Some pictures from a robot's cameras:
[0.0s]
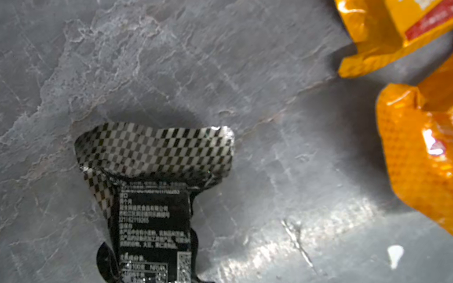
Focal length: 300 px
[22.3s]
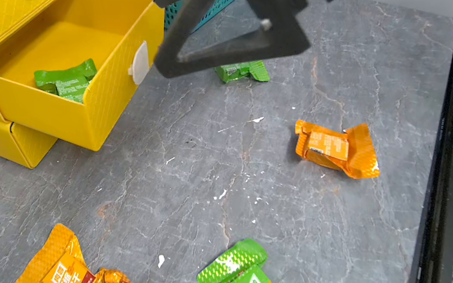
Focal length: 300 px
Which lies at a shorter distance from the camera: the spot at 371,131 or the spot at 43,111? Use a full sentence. Looking at the spot at 371,131 and the spot at 43,111, the camera sits closer to the spot at 43,111.
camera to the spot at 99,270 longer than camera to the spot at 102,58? No
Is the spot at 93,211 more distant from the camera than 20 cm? Yes
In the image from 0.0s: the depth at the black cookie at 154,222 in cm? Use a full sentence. The photo places the black cookie at 154,222 at a depth of 12.5 cm.
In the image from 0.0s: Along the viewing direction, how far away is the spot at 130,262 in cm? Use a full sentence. Measured from the camera, the spot at 130,262 is 12.4 cm away.
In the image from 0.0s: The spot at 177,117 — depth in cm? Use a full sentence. The spot at 177,117 lies at roughly 14.1 cm from the camera.
